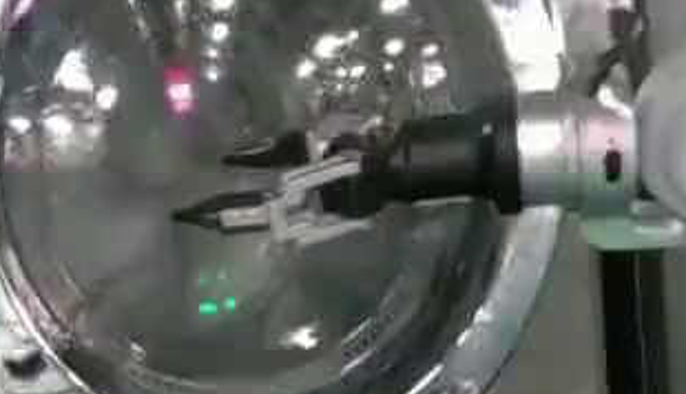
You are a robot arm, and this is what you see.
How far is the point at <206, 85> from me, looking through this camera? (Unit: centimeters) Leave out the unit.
56.4

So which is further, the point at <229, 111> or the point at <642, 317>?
point at <642, 317>

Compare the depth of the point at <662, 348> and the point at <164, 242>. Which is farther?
point at <662, 348>

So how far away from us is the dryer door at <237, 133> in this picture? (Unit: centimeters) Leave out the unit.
57.5

